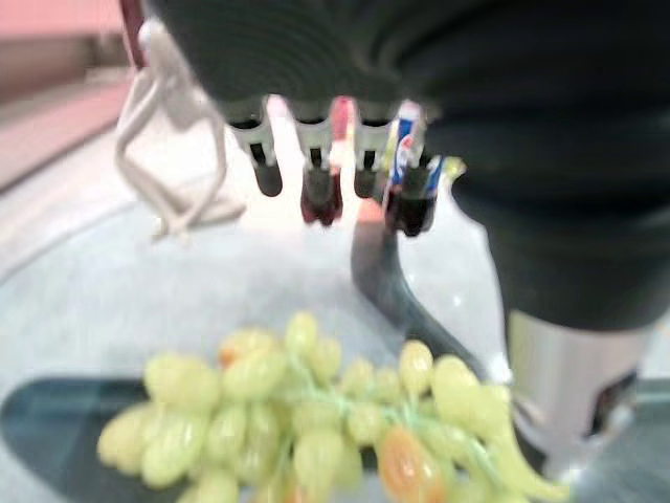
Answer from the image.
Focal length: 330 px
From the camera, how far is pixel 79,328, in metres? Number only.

0.292

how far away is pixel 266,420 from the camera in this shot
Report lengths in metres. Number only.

0.177

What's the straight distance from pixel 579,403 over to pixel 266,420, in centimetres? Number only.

15.2

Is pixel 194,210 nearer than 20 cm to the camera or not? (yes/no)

No.

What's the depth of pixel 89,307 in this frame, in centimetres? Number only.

31.2

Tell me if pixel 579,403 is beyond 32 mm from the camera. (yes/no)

Yes.

